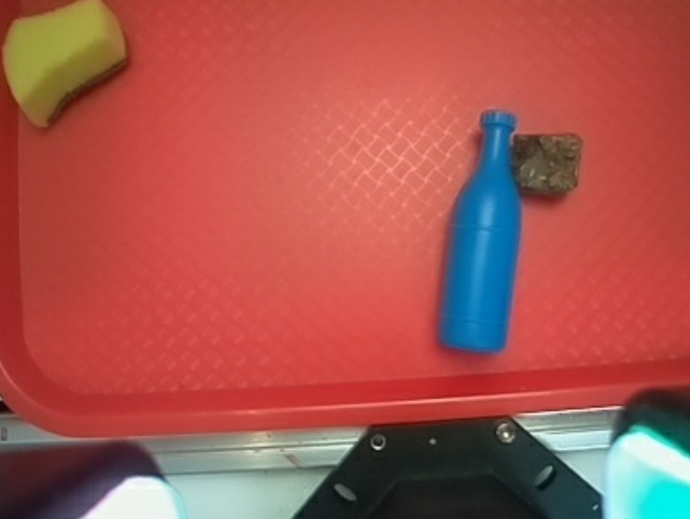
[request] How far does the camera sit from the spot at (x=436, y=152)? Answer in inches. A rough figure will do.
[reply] 11 in.
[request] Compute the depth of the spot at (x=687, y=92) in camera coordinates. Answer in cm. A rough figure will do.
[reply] 27 cm.
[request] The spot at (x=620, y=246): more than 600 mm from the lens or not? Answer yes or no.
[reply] No.
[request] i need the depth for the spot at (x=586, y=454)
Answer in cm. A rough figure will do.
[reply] 26 cm.
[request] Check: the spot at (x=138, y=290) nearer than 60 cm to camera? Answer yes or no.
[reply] Yes.
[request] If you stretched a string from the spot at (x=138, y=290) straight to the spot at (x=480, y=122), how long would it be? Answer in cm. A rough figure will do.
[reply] 17 cm.
